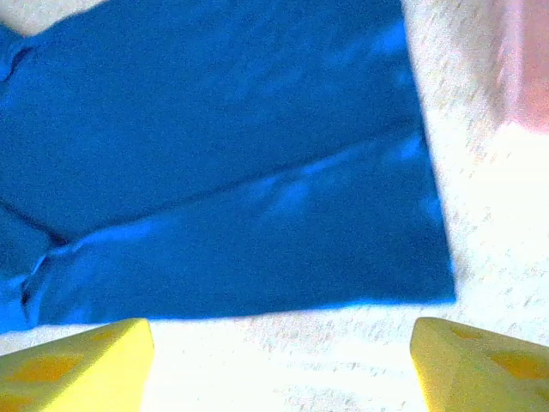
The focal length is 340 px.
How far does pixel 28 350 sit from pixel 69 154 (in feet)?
1.294

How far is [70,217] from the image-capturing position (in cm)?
40.7

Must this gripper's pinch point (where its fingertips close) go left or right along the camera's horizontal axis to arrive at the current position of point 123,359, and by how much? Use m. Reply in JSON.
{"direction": "left", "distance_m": 0.037}

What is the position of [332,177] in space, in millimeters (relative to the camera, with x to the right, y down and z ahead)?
(46, -26, 272)

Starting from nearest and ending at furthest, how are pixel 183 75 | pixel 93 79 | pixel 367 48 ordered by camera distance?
pixel 367 48 < pixel 183 75 < pixel 93 79

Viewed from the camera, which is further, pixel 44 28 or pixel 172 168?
pixel 44 28

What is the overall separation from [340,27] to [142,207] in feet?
0.842

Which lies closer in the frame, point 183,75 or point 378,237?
point 378,237

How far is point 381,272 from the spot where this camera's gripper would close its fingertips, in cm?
18.8

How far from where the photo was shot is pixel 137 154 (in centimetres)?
35.5

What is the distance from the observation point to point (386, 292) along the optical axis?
26.1cm

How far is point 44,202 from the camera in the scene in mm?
427

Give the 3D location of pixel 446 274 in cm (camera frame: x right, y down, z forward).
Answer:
(12.4, 4.7, 24.3)

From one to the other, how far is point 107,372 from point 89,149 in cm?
37.5

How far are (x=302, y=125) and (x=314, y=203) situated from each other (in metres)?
0.066

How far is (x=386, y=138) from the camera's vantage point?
25.3 cm

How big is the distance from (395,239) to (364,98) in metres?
0.111

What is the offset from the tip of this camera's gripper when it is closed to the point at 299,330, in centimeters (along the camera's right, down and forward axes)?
(2.0, 7.2, 20.3)

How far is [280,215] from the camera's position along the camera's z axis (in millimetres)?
293

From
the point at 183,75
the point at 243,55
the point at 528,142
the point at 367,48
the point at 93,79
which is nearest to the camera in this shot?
the point at 528,142

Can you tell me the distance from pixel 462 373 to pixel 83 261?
429mm

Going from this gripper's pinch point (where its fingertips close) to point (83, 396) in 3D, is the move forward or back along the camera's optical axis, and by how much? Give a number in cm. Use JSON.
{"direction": "back", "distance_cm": 2.9}

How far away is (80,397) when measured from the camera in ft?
0.206

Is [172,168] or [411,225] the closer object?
[411,225]

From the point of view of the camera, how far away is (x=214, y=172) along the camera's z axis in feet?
1.042

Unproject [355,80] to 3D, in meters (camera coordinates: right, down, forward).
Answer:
(0.062, -0.100, 0.258)

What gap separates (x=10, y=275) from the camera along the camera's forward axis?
1.370ft
